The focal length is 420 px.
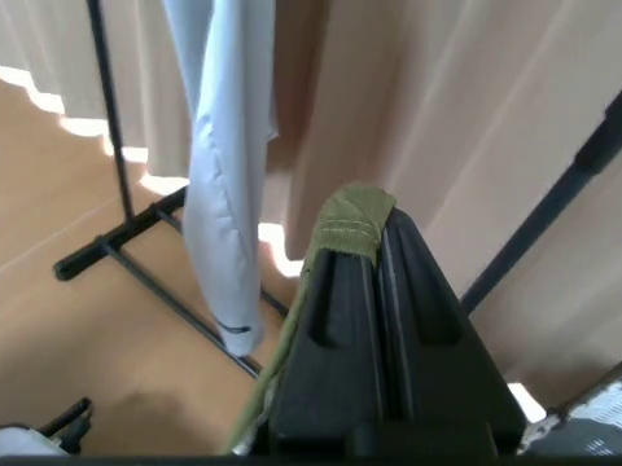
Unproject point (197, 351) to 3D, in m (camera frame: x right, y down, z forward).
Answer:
(-0.254, 0.268, 0.971)

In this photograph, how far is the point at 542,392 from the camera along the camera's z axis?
0.958 m

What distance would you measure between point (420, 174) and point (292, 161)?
279 millimetres

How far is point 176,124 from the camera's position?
1.096m

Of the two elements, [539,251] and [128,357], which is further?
[128,357]

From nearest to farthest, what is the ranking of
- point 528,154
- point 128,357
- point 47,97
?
1. point 528,154
2. point 128,357
3. point 47,97

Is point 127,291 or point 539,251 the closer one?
point 539,251

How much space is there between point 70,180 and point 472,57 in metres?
1.119

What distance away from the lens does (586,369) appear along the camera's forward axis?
2.744ft

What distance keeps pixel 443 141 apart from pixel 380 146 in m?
0.125

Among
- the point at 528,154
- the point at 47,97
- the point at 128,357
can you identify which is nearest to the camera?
the point at 528,154

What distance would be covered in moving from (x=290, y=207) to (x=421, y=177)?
348mm

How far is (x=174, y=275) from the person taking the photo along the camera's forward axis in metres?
1.095

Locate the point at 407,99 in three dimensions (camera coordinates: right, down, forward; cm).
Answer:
(15.9, -22.0, 68.2)

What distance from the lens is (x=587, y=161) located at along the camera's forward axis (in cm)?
33.5

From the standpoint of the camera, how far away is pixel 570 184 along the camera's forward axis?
35.8 centimetres

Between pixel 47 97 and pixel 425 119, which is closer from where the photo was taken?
pixel 425 119

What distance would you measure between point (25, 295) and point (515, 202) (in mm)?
1075

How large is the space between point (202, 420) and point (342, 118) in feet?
2.198

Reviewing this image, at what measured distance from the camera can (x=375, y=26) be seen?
633 mm

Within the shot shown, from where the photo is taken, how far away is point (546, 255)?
0.718m

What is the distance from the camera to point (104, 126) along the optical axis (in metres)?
1.243

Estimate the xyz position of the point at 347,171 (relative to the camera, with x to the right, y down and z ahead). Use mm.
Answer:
(77, -124, 853)
